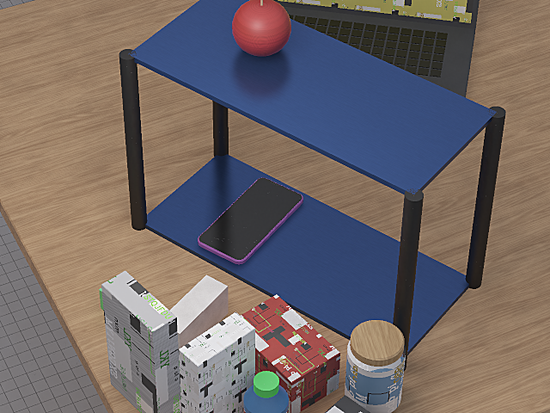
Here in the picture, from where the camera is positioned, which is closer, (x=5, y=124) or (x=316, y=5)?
(x=5, y=124)

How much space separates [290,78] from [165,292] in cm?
34.9

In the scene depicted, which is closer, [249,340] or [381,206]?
[249,340]

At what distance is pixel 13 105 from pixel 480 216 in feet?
2.511

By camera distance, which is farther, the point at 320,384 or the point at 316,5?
the point at 316,5

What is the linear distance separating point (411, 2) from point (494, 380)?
2.449 ft

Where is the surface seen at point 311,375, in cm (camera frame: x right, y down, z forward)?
(4.4, 20.5, 190.7)

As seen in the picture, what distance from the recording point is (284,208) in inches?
85.91

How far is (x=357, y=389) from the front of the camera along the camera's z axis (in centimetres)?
190.4

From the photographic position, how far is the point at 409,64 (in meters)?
2.423

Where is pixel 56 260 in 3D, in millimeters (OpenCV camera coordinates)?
(-296, 73, 2127)

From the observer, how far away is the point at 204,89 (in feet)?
6.310

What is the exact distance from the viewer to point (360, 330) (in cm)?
189.1

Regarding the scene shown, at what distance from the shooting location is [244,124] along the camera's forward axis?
7.664ft

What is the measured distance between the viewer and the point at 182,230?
7.090ft

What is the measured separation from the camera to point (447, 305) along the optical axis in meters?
2.064

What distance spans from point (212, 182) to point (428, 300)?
36.8 cm
